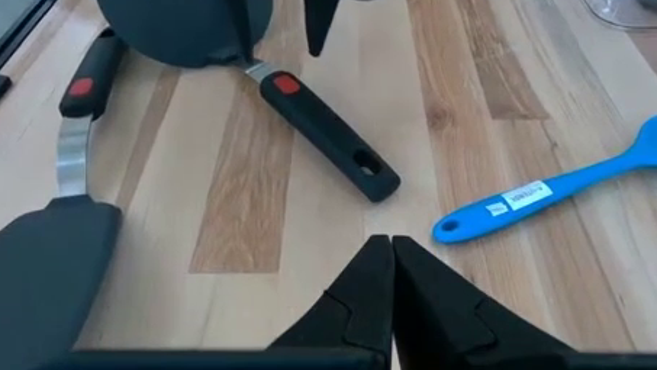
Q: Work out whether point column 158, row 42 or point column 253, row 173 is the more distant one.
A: point column 158, row 42
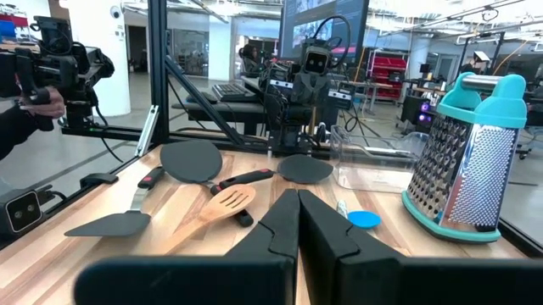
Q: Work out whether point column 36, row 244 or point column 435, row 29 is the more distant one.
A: point column 435, row 29
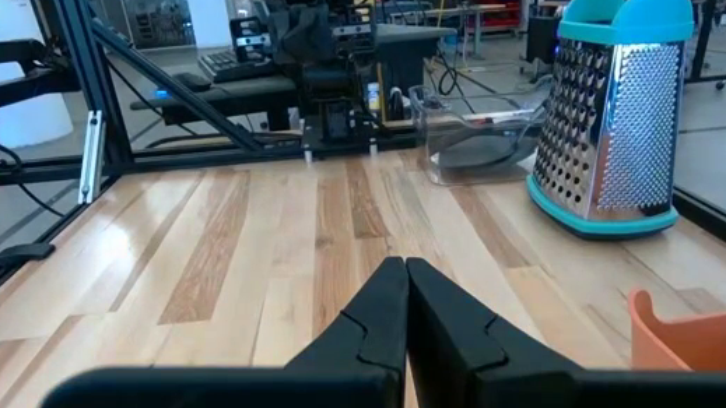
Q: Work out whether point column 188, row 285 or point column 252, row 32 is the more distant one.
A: point column 252, row 32
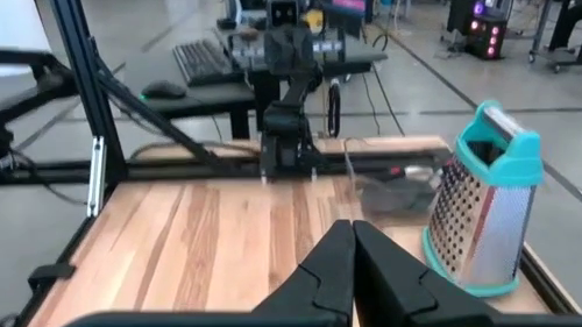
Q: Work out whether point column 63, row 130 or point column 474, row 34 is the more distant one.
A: point column 474, row 34
